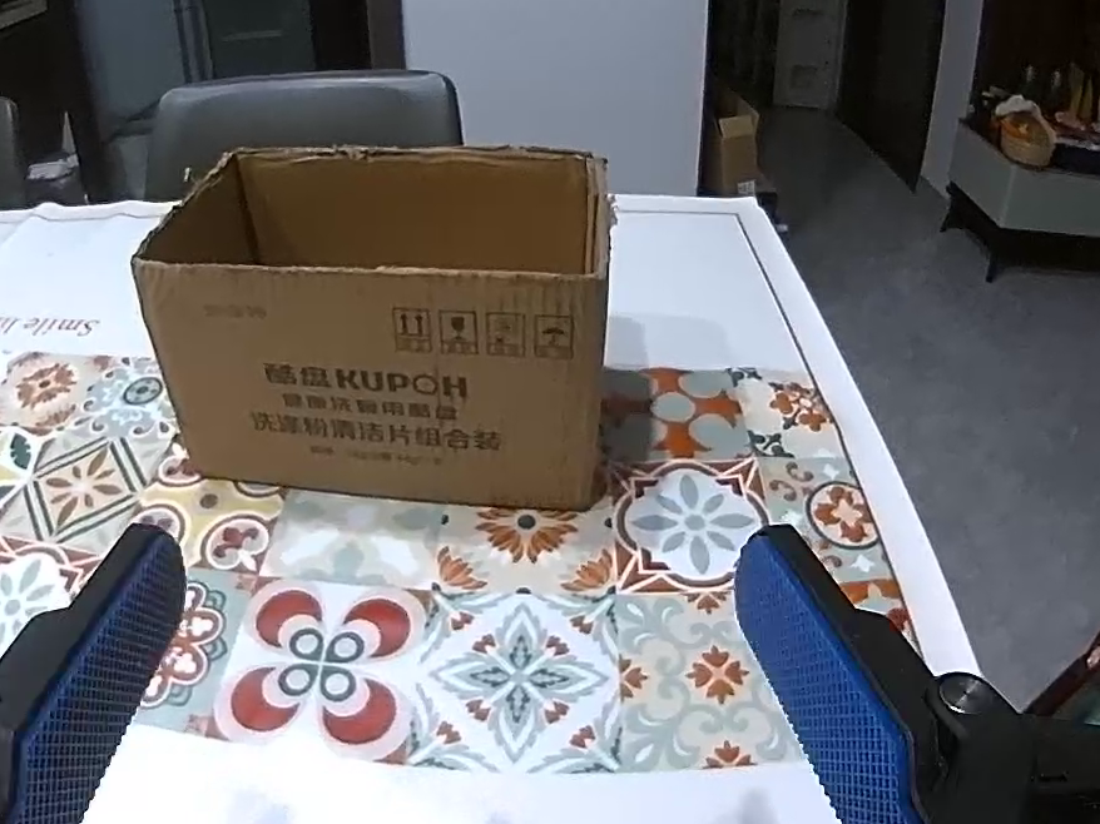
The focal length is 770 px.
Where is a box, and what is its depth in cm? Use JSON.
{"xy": [361, 322], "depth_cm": 35.4}
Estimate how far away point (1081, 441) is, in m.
1.349
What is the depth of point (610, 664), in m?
0.325
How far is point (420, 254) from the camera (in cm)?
49.7
